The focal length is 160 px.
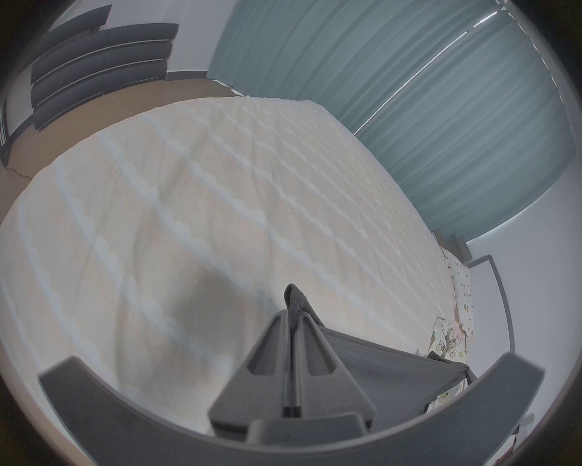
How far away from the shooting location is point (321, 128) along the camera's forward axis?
1.857 ft

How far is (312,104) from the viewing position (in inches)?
28.88

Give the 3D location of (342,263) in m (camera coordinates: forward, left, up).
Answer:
(0.253, -0.087, -0.051)

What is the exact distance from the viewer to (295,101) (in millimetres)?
605

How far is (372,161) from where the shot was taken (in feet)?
2.563

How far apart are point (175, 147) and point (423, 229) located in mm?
1269

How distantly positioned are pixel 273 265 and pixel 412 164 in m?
1.520

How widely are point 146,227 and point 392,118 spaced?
4.953 feet

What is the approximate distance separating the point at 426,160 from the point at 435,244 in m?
0.694

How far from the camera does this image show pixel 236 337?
0.130 m

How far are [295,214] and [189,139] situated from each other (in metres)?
0.206

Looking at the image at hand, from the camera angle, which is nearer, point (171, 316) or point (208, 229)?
point (171, 316)

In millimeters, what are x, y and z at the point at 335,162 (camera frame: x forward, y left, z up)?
(448, -139, 215)

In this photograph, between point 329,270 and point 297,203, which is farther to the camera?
point 297,203

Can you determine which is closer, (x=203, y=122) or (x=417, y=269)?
(x=203, y=122)

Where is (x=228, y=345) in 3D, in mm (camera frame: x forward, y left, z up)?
(123, 57, -104)

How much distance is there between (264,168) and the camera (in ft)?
0.852

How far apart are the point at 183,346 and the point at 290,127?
1.690 ft

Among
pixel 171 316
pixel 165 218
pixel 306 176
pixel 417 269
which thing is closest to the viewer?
pixel 171 316

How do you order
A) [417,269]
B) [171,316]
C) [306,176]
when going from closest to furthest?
[171,316]
[306,176]
[417,269]

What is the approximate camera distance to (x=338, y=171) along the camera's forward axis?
0.423 m

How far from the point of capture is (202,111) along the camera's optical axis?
0.236 m

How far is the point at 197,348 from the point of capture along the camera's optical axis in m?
0.108
